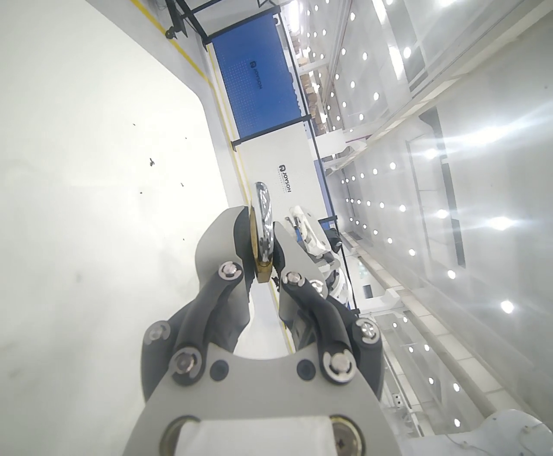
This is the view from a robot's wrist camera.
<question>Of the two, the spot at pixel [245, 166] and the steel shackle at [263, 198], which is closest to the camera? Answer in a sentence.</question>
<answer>Of the spot at pixel [245, 166] and the steel shackle at [263, 198], nearest the camera position is the steel shackle at [263, 198].</answer>
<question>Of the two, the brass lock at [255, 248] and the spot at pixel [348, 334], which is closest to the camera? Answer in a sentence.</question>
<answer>Of the brass lock at [255, 248] and the spot at pixel [348, 334], nearest the camera position is the spot at pixel [348, 334].</answer>
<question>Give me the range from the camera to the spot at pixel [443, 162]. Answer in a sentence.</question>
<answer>In this image, the depth of the spot at pixel [443, 162] is roughly 384.5 cm.</answer>
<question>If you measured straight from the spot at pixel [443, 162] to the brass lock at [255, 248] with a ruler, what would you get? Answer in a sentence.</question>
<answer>The distance separating the spot at pixel [443, 162] and the brass lock at [255, 248] is roughly 521.0 cm.</answer>
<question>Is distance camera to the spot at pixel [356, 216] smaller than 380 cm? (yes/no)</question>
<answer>No</answer>
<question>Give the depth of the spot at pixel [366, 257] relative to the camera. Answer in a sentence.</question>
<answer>From the lens, the spot at pixel [366, 257] is about 659.6 cm away.</answer>
